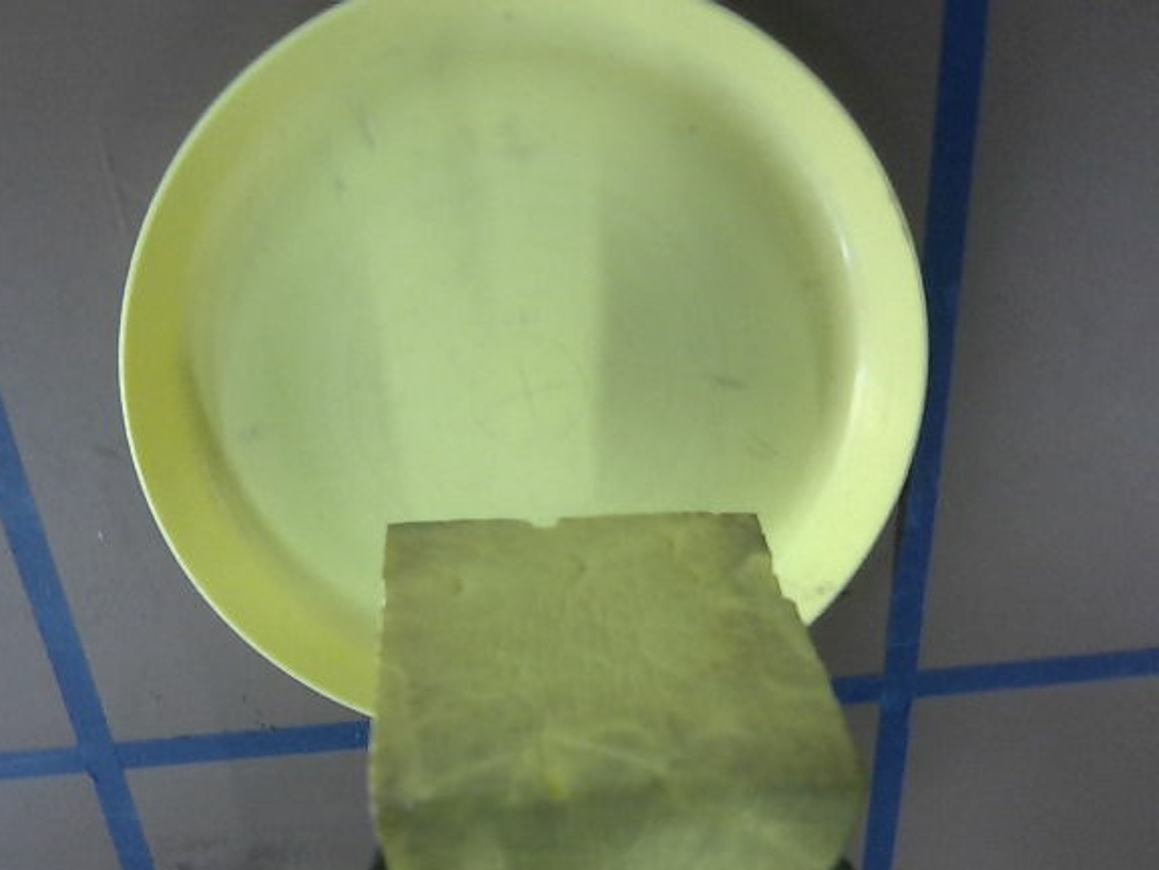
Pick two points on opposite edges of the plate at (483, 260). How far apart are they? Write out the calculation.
Real span ~ 19.7 cm
Edges: (124, 404), (911, 242)
Span in pixels = sqrt((911 - 124)**2 + (404 - 242)**2) = 804 px
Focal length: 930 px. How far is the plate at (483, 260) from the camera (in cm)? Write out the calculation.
Depth = focal length * real span / span in pixels = 930 * 19.7 / 804 = 22.8 cm
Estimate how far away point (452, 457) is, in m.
0.256
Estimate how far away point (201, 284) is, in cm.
23.1
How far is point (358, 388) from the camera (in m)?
0.247
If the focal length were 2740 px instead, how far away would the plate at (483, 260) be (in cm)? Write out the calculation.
Depth = focal length * real span / span in pixels = 2740 * 19.7 / 804 = 67.1 cm
